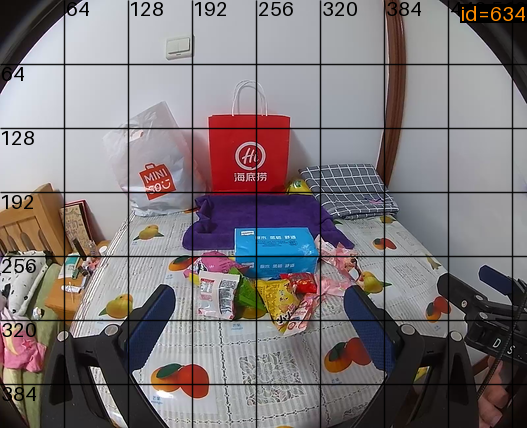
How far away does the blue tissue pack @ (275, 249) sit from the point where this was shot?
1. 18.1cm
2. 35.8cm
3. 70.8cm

2. 35.8cm

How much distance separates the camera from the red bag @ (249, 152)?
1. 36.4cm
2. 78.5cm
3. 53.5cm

3. 53.5cm

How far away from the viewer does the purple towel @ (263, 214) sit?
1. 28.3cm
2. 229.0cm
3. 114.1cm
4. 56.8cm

4. 56.8cm

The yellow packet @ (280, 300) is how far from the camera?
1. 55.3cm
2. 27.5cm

2. 27.5cm

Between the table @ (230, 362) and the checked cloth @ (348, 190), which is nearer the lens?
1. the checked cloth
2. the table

2. the table

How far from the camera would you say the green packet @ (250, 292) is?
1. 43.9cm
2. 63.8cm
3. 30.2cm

3. 30.2cm

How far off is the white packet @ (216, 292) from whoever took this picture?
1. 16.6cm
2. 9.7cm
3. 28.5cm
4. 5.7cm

3. 28.5cm

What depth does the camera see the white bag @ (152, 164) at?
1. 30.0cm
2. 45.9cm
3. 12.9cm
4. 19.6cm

2. 45.9cm

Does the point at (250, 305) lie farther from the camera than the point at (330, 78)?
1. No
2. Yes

1. No

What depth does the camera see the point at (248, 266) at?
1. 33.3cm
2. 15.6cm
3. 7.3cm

1. 33.3cm

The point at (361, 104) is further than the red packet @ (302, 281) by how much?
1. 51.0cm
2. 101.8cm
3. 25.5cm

3. 25.5cm

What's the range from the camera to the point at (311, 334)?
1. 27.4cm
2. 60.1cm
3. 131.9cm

1. 27.4cm

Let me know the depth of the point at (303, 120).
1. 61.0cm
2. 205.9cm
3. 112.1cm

1. 61.0cm

